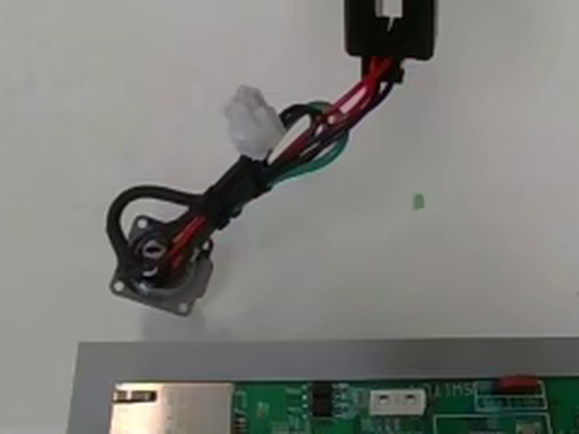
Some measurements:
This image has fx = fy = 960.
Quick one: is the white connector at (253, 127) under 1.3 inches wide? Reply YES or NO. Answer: YES.
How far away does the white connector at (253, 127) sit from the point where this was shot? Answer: About 11.4 inches.
